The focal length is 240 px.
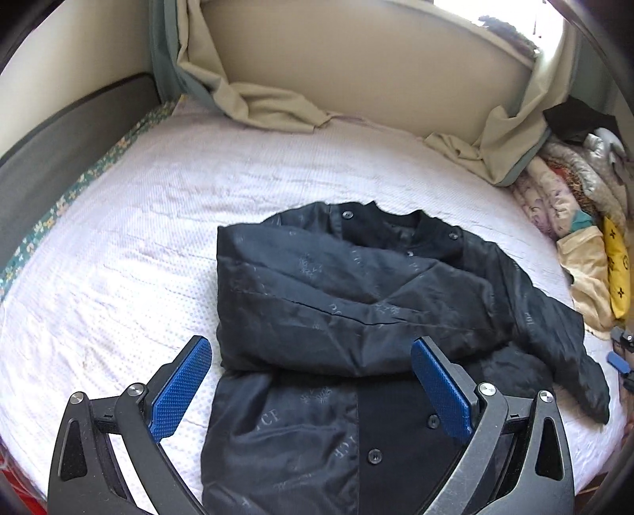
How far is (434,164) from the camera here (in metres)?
0.59

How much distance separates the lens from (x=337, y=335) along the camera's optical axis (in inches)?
8.87

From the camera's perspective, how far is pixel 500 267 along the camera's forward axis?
311mm

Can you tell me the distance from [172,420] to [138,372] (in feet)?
0.69

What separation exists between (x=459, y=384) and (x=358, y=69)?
0.87m

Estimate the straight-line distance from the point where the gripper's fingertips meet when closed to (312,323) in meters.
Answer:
0.10

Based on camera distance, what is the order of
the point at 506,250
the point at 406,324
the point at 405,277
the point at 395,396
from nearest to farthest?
the point at 395,396, the point at 406,324, the point at 405,277, the point at 506,250

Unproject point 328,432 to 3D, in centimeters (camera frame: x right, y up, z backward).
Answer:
(1.7, -14.6, -18.1)

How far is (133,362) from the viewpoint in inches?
8.41

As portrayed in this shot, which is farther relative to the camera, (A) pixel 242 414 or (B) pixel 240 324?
(B) pixel 240 324

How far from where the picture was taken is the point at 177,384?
0.08m

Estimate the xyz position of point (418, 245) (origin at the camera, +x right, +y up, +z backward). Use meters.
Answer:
(0.174, 0.035, -0.359)

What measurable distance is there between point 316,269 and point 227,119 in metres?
0.63

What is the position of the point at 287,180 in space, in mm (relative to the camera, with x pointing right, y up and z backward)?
(-41, 169, -449)

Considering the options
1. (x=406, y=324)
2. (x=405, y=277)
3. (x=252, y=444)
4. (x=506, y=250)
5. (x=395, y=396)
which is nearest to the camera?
(x=252, y=444)

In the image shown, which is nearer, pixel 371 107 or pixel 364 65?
pixel 364 65

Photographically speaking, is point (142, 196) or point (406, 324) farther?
point (142, 196)

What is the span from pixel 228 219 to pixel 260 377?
0.870ft

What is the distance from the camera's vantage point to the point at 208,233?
35.3 centimetres

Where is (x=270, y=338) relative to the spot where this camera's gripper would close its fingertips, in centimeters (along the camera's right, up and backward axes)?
(-3.5, -3.0, -8.3)

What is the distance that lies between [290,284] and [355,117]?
2.432 feet

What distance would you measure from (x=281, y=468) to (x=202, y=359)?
134 mm

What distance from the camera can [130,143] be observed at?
547mm

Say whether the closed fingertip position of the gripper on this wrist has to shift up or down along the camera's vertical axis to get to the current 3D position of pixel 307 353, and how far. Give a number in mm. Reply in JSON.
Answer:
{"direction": "down", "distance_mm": 43}

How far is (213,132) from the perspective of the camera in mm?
570

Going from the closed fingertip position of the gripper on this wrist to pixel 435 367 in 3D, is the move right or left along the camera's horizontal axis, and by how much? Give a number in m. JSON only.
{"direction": "right", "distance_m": 0.052}

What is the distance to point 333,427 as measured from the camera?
7.29 inches
